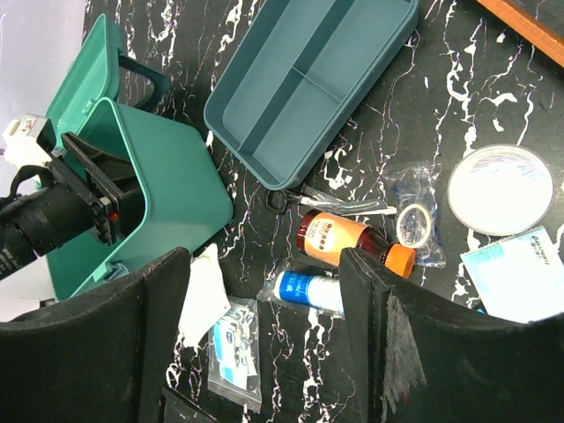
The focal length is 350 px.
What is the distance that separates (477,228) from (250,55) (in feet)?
0.99

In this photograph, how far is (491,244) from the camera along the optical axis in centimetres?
26.6

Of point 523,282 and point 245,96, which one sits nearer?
point 523,282

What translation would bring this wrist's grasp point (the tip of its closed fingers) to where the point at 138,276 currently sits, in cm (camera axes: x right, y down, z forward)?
(-3.6, 0.2, -4.5)

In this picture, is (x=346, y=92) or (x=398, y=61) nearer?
(x=398, y=61)

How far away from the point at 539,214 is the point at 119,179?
1.152ft

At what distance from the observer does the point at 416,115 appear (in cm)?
30.1

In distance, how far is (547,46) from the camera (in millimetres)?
227

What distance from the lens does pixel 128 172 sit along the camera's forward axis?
1.185 feet

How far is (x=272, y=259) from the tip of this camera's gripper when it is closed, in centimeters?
23.8

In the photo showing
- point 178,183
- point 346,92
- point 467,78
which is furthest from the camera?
point 178,183

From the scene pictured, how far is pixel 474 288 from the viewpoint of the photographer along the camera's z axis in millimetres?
273

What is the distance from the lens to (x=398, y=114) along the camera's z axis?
0.31 metres

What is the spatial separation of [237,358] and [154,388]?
12.14 inches

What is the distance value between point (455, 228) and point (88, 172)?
0.34m

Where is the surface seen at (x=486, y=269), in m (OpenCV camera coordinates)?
(0.157, 0.042, 0.265)

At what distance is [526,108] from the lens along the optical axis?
0.840 feet

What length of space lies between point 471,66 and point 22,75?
713mm

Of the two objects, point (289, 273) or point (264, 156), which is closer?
point (289, 273)

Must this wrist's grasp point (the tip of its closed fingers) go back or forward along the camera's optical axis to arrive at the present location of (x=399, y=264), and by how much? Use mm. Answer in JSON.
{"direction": "forward", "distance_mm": 122}

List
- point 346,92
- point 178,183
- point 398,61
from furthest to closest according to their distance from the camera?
point 178,183, point 346,92, point 398,61

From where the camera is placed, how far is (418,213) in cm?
28.7

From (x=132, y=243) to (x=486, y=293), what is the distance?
313 mm

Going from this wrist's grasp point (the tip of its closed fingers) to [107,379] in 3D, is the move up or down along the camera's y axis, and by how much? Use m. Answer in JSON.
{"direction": "down", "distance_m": 0.020}

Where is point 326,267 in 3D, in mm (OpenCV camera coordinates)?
(44, 53, 348)

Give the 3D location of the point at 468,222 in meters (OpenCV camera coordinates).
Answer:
(0.127, 0.005, 0.235)

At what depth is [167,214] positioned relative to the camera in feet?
1.09
